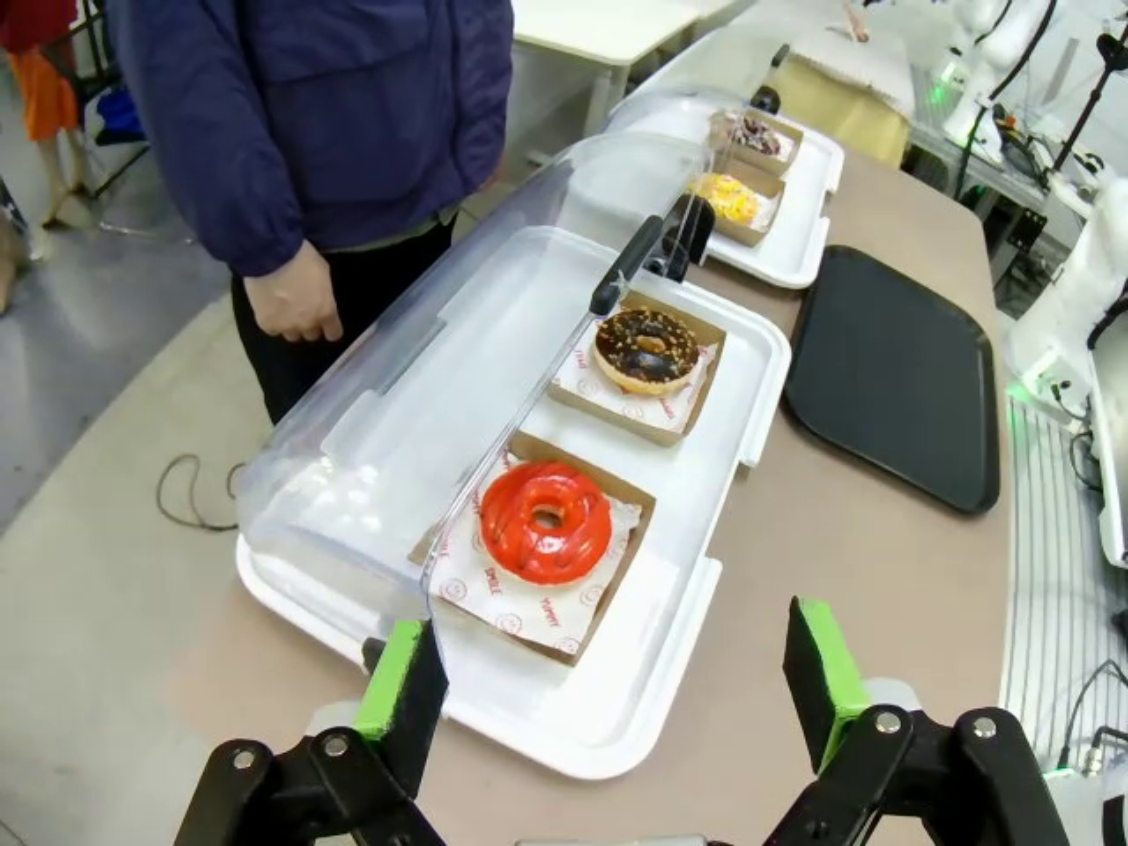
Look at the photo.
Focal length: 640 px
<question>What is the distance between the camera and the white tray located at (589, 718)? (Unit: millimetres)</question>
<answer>about 386 mm</answer>
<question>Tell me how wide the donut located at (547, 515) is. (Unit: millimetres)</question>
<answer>about 88 mm</answer>
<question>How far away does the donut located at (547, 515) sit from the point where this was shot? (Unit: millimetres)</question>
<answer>about 445 mm</answer>
